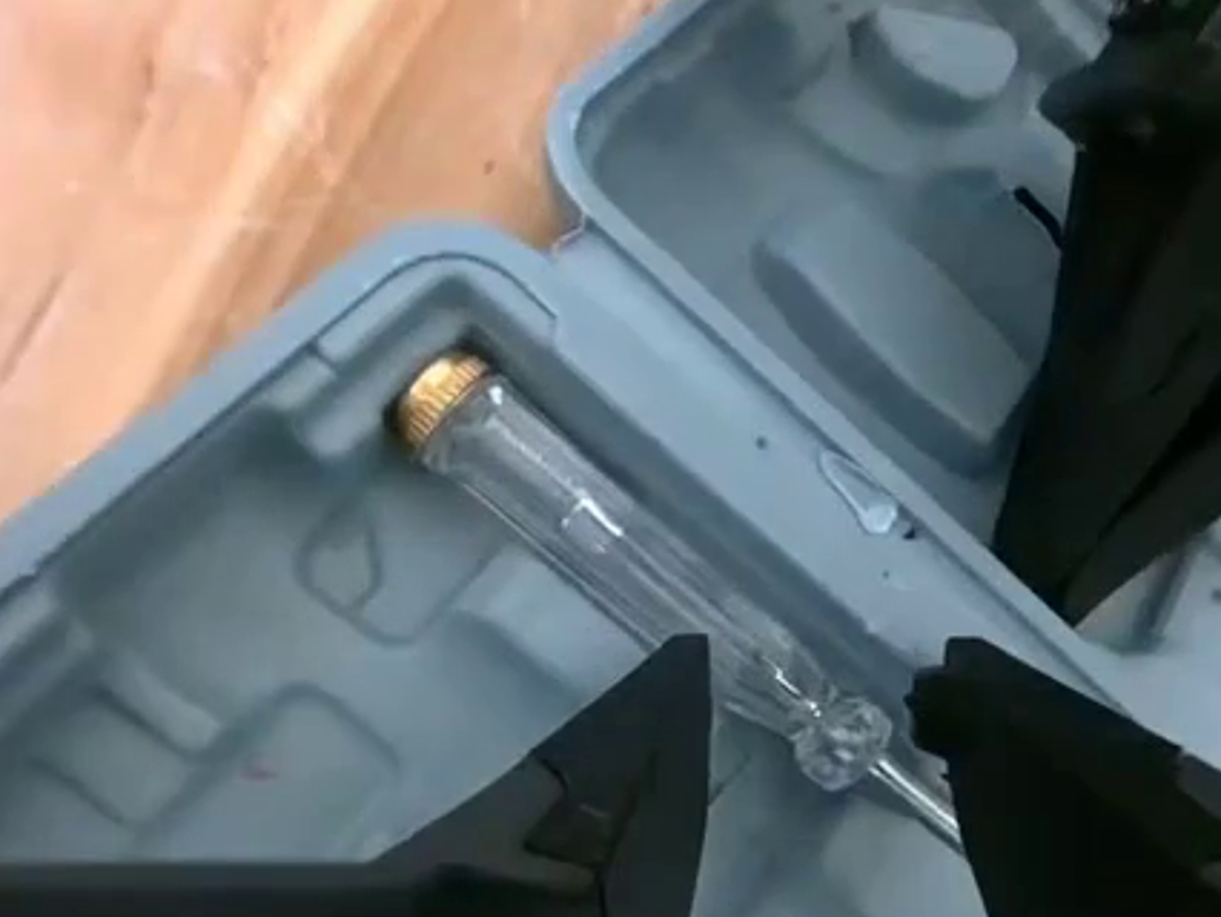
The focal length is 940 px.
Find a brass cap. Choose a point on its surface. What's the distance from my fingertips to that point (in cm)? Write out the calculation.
Where the fingertips would meet: pixel (825, 671), depth ~ 10.9 cm
Brass cap: pixel (454, 373), depth ~ 11.1 cm
Forward = object depth - fingertip depth = 11.1 - 10.9 = 0.2 cm
Right of the fingertips ~ -4.4 cm
Down from the fingertips ~ -3.5 cm
Straight-line distance = sqrt(forward**2 + right**2 + down**2) = sqrt(0.2**2 + (-4.4)**2 + (-3.5)**2) = 5.6 cm
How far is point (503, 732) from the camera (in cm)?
11.2
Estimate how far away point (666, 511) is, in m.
0.116
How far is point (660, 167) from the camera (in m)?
0.146
